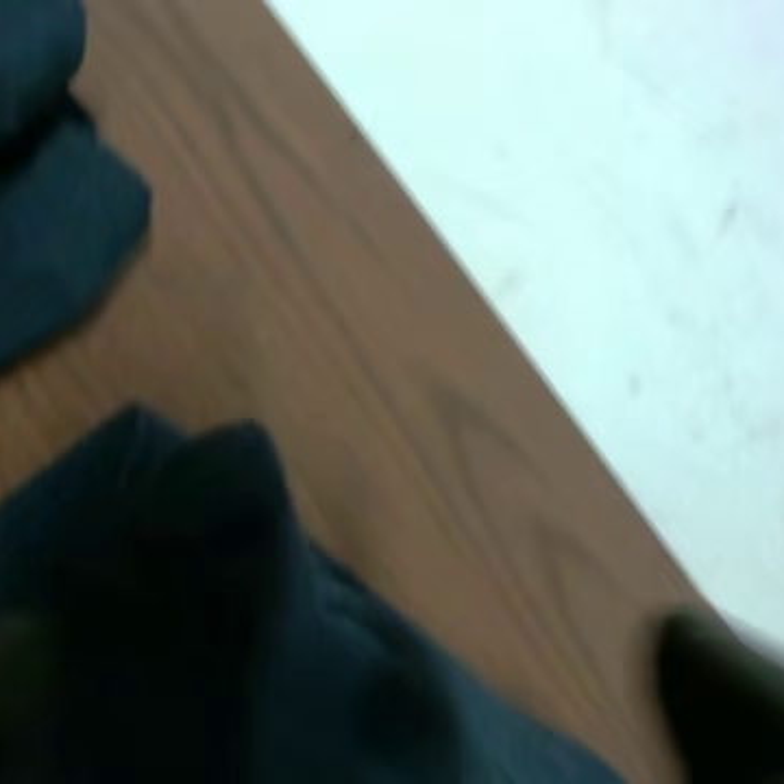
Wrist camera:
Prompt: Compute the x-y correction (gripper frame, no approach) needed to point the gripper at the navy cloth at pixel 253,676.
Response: Left: 0.028 m and down: 0.097 m

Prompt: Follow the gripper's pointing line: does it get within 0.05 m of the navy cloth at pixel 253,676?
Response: No

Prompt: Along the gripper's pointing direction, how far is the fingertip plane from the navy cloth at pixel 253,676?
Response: 0.082 m

